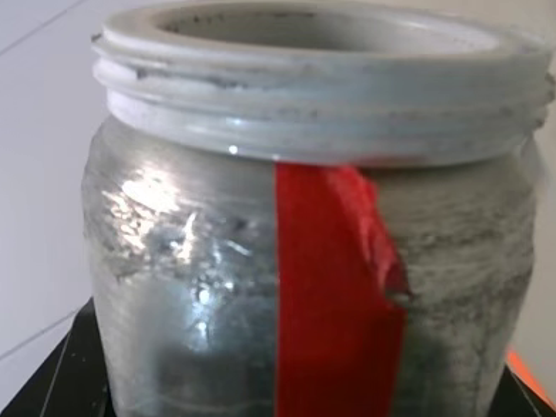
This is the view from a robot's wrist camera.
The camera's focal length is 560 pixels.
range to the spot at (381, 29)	7.7 cm
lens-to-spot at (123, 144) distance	5.8 cm
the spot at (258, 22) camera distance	7.6 cm
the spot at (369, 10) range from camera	7.8 cm
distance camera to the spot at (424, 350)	5.5 cm
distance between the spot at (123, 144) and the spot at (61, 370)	2.9 cm
